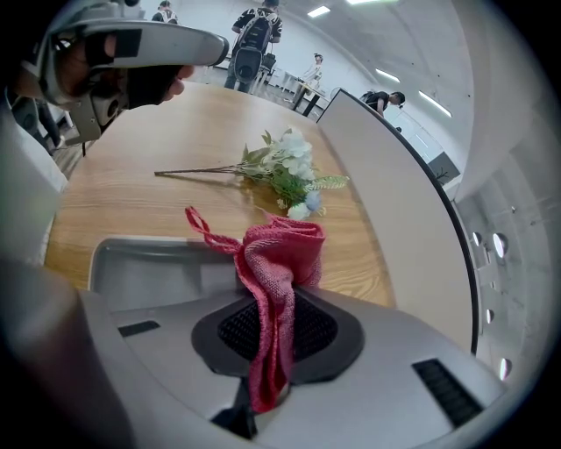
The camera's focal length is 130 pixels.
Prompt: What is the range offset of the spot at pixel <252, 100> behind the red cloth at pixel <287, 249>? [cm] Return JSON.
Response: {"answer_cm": 35.8}

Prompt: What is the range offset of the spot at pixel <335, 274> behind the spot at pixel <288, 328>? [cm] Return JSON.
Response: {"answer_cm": 17.0}

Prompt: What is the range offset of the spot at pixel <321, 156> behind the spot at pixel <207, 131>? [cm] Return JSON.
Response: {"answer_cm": 19.5}

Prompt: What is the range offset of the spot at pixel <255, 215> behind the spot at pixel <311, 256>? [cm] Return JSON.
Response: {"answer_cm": 12.7}

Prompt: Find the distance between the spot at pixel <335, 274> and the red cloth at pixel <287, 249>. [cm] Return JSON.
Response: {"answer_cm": 20.6}

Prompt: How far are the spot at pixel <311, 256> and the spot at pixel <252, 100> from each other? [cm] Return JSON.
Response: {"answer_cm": 68.4}

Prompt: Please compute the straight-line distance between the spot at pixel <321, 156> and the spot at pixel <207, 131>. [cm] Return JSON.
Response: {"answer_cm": 38.4}

